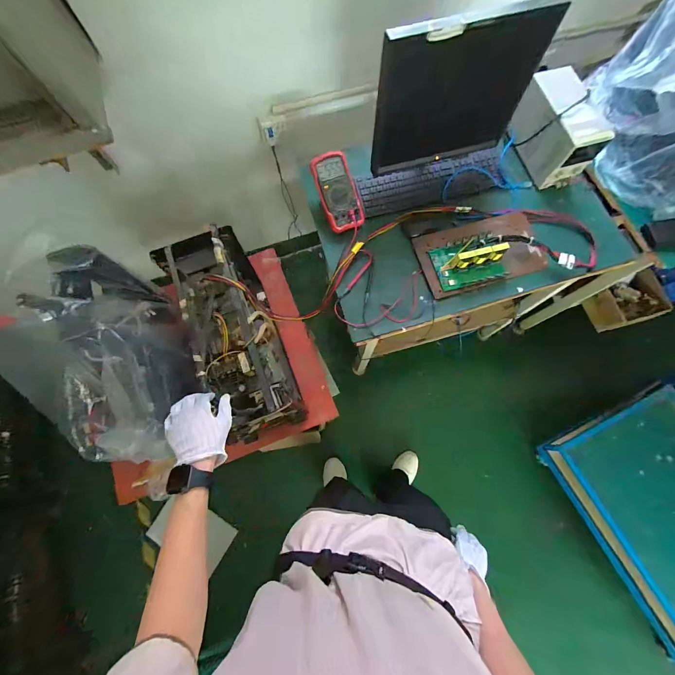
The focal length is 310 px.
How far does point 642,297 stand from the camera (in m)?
1.133

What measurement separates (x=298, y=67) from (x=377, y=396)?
149.0 centimetres

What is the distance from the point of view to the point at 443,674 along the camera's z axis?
0.284 meters

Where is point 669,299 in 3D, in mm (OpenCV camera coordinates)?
(1147, -130, 1080)

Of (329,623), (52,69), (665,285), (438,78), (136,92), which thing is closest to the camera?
(329,623)

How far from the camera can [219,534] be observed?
1.289 meters

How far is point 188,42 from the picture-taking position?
46.24 inches

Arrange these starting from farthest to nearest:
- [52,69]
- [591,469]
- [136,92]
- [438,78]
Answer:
[591,469], [136,92], [438,78], [52,69]

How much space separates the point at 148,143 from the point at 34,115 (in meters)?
0.674

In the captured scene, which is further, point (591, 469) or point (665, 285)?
point (591, 469)

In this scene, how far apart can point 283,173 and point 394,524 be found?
1.150m

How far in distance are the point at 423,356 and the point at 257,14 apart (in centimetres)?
152.9

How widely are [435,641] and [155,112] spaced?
1.758 meters

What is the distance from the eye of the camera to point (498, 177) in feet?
3.028

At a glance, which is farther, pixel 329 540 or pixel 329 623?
pixel 329 540

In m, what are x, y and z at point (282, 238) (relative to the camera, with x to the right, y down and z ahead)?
(-0.308, -0.559, 1.760)

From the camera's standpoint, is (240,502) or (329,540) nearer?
(329,540)

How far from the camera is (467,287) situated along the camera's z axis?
0.812 m

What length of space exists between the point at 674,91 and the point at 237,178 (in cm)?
153.2

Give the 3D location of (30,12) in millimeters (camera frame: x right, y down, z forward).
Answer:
(-538, -570, 550)

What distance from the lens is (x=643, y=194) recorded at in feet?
2.779

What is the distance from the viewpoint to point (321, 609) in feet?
1.149

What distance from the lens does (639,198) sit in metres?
0.857
